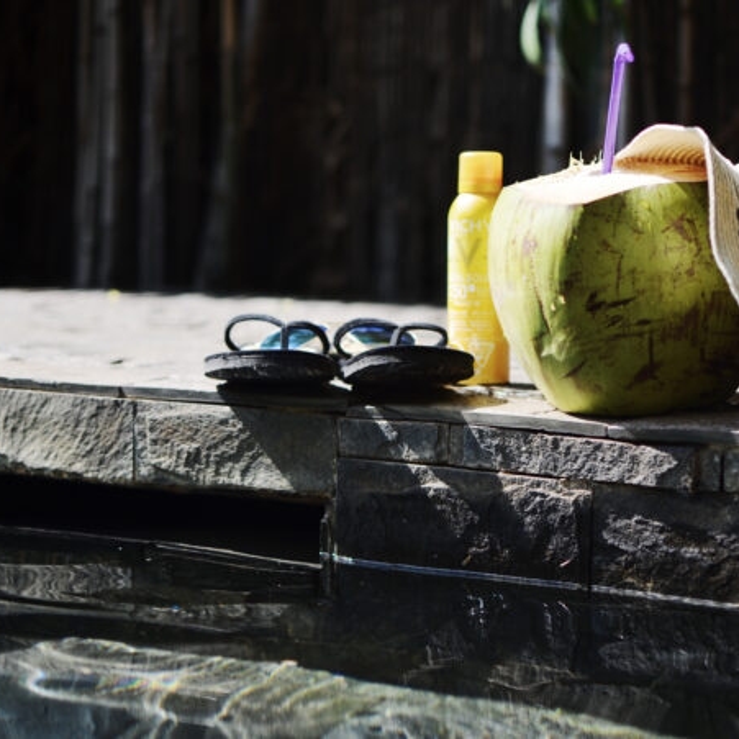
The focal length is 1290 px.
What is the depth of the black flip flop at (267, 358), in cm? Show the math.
Endpoints: (203, 360), (339, 369)
True span ≈ 25.5 cm
Span in the image = sqrt((339 - 203)^2 + (369 - 360)^2) = 136 px
Depth = focal length * true span / span in the image = 1290 * 25.5 / 136 = 241.9 cm
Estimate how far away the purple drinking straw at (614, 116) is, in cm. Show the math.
Endpoints: (626, 43), (602, 171)
True span ≈ 23.7 cm
Span in the image = sqrt((626 - 602)^2 + (171 - 43)^2) = 130 px
Depth = focal length * true span / span in the image = 1290 * 23.7 / 130 = 235.2 cm
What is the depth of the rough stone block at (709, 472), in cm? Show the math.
Endpoints: (710, 447), (709, 491)
True span ≈ 7.7 cm
Span in the image = sqrt((710 - 709)^2 + (491 - 447)^2) = 44 px
Depth = focal length * true span / span in the image = 1290 * 7.7 / 44 = 225.8 cm
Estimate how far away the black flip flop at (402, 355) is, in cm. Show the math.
Endpoints: (338, 354), (474, 359)
True span ≈ 25.7 cm
Span in the image = sqrt((474 - 338)^2 + (359 - 354)^2) = 136 px
Depth = focal length * true span / span in the image = 1290 * 25.7 / 136 = 243.8 cm
